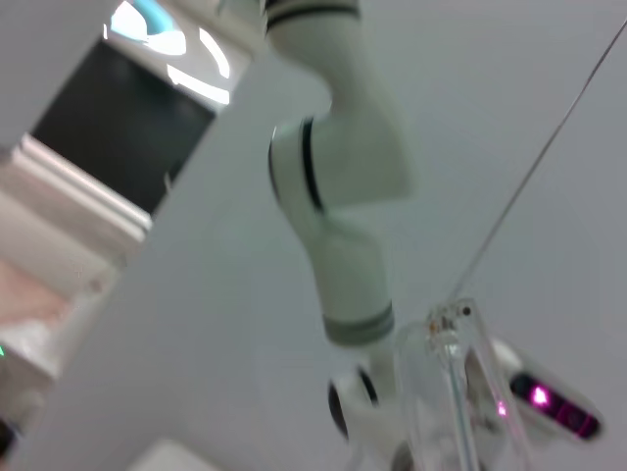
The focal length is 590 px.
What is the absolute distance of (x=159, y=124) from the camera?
3.73 metres

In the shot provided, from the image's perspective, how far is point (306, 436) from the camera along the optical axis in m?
0.76

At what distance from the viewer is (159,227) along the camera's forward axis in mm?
798

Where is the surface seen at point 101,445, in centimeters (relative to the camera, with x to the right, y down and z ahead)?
(-28.6, 27.3, 78.3)

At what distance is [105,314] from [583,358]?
2.031ft

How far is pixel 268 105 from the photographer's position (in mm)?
796

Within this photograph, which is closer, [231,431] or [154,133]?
[231,431]

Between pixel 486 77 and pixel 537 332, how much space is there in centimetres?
33.5

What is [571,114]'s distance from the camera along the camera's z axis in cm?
77.0

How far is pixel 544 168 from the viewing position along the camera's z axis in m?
0.77

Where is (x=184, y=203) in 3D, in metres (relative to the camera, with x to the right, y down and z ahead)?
(-0.182, -0.045, 0.797)

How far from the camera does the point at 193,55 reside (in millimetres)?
2930

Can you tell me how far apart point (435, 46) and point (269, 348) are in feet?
1.48

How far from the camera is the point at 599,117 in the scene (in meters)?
0.77

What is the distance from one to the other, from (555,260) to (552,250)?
0.043ft

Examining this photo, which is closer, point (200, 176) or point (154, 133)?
point (200, 176)

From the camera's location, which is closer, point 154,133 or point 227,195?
point 227,195

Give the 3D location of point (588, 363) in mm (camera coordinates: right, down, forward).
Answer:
(335, 158, 749)

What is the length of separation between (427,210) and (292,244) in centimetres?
18.3

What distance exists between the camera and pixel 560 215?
761mm

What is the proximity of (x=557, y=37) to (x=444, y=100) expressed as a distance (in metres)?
0.17
